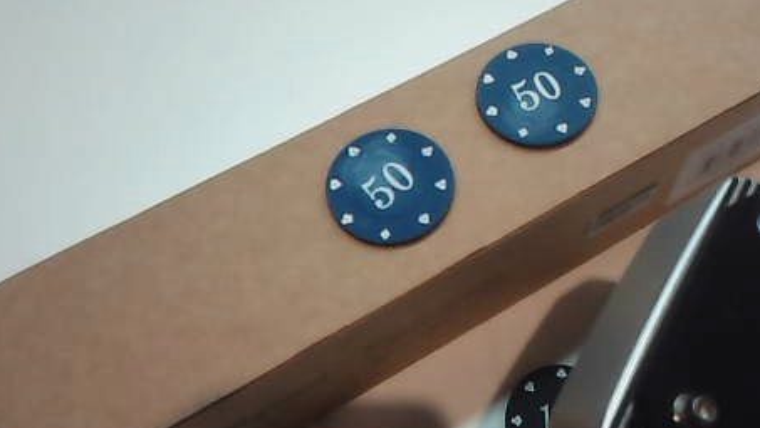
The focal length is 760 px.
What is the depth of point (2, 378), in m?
0.206
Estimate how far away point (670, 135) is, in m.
0.236
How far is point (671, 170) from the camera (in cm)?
25.6
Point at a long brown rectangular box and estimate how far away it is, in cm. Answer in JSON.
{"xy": [133, 365], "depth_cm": 20.7}
